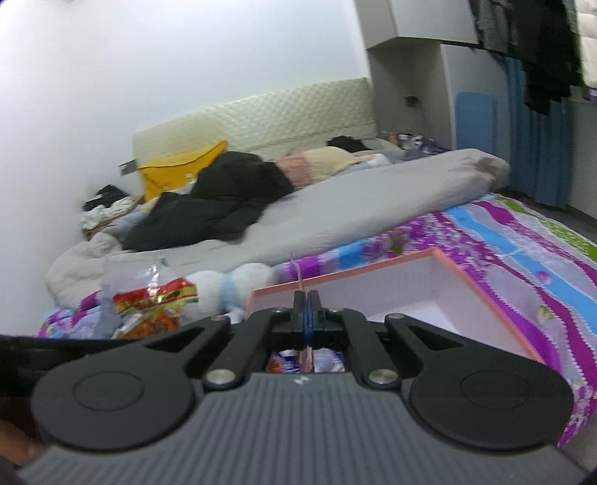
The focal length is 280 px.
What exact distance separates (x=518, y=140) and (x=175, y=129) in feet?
9.006

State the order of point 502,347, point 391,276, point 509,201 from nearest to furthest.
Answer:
point 502,347
point 391,276
point 509,201

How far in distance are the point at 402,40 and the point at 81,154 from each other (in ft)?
8.113

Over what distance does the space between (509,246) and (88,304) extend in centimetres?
117.5

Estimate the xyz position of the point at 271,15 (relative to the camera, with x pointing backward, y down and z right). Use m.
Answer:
(-1.601, -1.609, -0.246)

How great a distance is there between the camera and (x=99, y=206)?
1.552 metres

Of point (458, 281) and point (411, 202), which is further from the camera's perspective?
point (411, 202)

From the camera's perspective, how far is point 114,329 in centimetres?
48.8

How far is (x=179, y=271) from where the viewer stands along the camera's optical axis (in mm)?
705

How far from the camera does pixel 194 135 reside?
69.57 inches

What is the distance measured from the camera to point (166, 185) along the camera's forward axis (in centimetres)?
170.1

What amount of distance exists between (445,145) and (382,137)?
509mm

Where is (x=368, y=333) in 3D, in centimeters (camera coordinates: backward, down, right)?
(-7.9, 3.1, 2.0)

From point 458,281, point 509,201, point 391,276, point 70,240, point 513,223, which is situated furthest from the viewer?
point 70,240

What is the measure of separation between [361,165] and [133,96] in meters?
1.773

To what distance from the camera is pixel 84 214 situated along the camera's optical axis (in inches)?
59.35

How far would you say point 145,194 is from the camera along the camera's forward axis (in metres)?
1.721

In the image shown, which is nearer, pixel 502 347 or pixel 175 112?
pixel 502 347

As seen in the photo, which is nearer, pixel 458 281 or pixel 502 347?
pixel 502 347

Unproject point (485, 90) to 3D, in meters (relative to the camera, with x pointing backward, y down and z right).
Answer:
(-1.576, -1.070, 1.392)

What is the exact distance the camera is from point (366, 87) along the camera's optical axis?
186.3cm

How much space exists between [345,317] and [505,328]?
0.314 m

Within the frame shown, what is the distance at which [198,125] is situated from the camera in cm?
175.3
